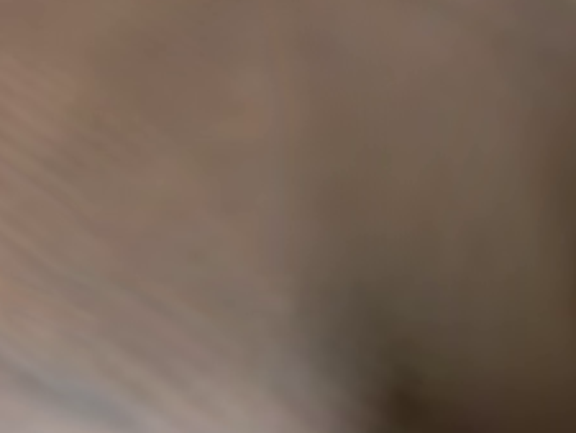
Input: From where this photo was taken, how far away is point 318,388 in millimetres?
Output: ~230 millimeters
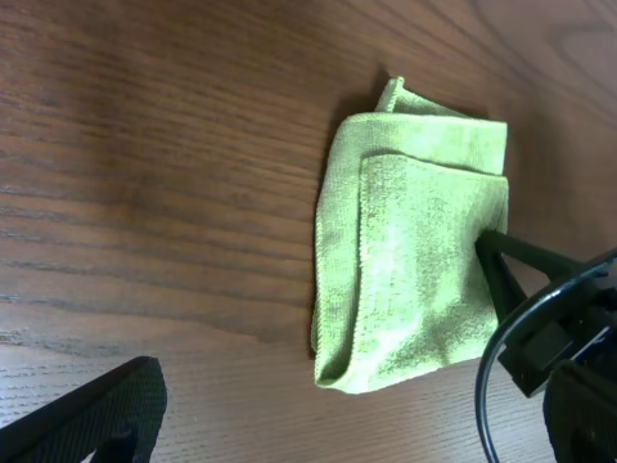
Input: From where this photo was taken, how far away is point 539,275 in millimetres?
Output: ~349 millimeters
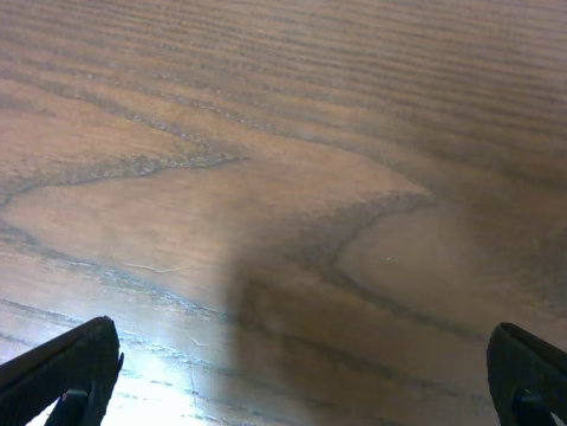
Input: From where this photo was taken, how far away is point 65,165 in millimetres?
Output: ~165 millimeters
